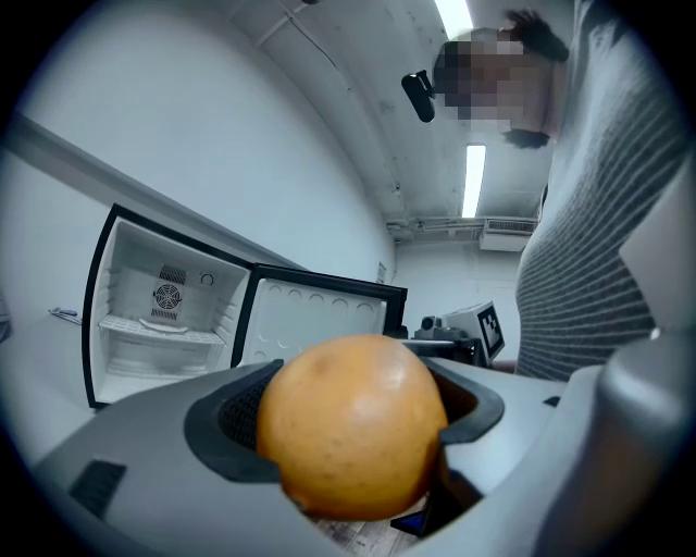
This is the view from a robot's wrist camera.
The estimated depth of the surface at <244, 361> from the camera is 0.363m.
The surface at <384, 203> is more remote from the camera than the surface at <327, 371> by 2.484m.
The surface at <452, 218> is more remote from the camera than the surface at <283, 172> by 1.347m.
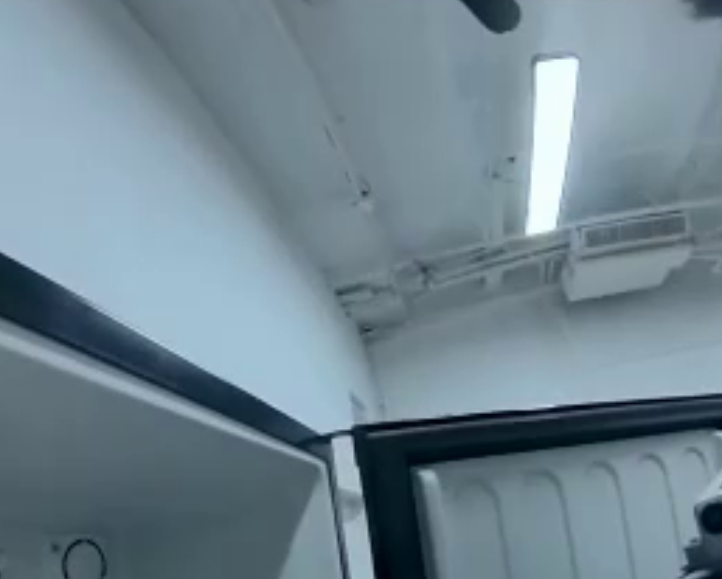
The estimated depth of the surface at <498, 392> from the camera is 3.288m.
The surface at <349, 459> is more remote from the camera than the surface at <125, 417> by 0.166m.
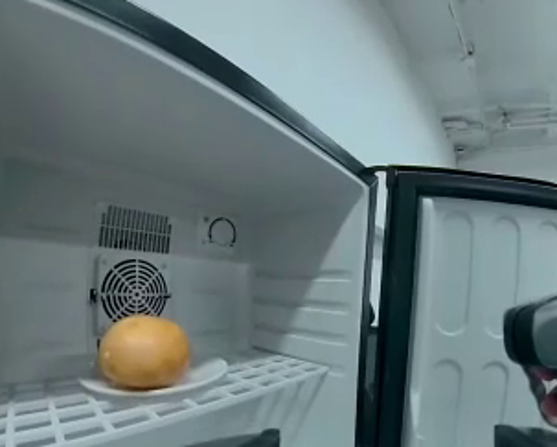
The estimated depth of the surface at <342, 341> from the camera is 0.317m.
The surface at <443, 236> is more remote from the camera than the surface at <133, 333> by 0.061m.
